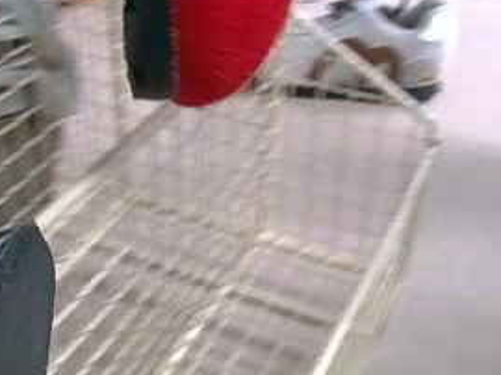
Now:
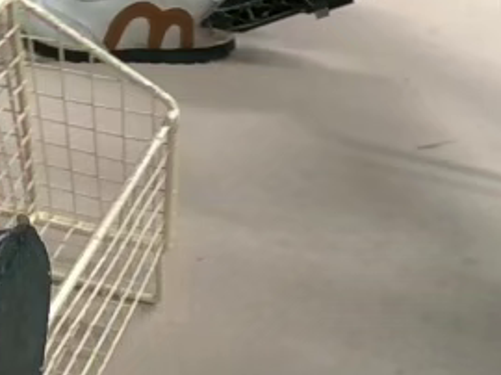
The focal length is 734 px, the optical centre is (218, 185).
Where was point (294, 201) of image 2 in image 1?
out of view
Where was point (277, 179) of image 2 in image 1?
[494, 225]
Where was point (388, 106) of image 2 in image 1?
out of view
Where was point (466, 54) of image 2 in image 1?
out of view
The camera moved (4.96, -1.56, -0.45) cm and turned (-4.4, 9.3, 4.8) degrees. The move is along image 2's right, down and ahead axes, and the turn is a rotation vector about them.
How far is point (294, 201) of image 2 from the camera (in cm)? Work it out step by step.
In image 1: out of view, so can't triangulate
Estimated depth: about 40.4 cm
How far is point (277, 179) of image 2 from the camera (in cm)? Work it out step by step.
In image 1: (494, 225)
Lens distortion: small
Without the rotation = (494, 225) rotated by (4.4, -9.3, -4.8) degrees = (365, 151)
Disparity in x = 365 - 277 = 88 px
Pixels from centre = 365 - 218 = 147 px
Depth = (focal length * move right - pixels from centre * move ahead) / disparity = (734 * 4.96 - 147 * (-0.45)) / 88 = (3640.64 - (-66.15)) / 88 = 3706.79 / 88 = 42.1 cm
